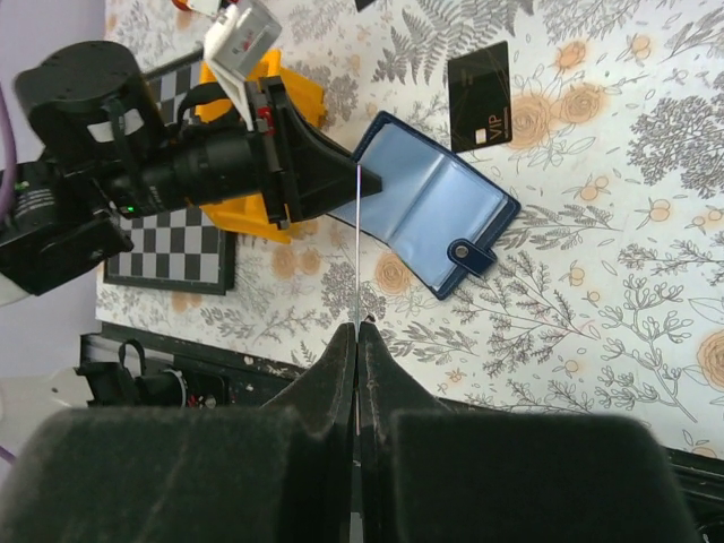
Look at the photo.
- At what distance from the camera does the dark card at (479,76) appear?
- 37.6 cm
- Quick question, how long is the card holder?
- 14.6 cm
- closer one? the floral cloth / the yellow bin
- the floral cloth
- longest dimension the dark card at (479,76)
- 8.3 cm
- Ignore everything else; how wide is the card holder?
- 9.8 cm
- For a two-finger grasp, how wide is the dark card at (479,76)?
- 5.2 cm
